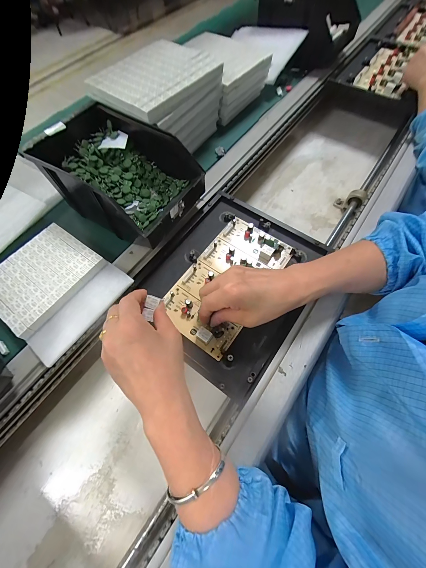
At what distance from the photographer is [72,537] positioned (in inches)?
13.25

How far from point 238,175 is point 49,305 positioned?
40.9cm

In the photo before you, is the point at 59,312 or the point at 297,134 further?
the point at 297,134

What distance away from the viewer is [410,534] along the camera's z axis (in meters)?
0.147

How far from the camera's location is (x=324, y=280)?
290 millimetres

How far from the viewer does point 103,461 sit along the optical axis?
1.224ft

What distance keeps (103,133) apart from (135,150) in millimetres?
66

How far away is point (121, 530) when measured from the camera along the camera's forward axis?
337 millimetres

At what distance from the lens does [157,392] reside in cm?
22.8

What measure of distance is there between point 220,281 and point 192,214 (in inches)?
7.66

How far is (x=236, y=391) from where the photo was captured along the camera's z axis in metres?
0.309

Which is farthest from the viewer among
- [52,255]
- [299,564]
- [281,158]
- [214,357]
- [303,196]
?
[281,158]

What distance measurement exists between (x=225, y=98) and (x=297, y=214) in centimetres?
28.8

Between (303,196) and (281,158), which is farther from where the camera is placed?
(281,158)

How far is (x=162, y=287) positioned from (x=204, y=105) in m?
0.375

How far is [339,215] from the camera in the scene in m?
0.567

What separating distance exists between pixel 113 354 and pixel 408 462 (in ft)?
0.821

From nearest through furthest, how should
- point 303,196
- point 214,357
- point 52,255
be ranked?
point 214,357, point 52,255, point 303,196

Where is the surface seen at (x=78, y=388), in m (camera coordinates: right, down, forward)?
(-0.238, 0.186, 0.425)

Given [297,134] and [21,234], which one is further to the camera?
[297,134]

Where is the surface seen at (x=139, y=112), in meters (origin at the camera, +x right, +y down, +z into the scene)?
(-0.116, -0.269, 0.376)

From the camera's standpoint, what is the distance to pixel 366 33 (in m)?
0.900

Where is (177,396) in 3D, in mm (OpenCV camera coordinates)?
(-34, 108, 230)
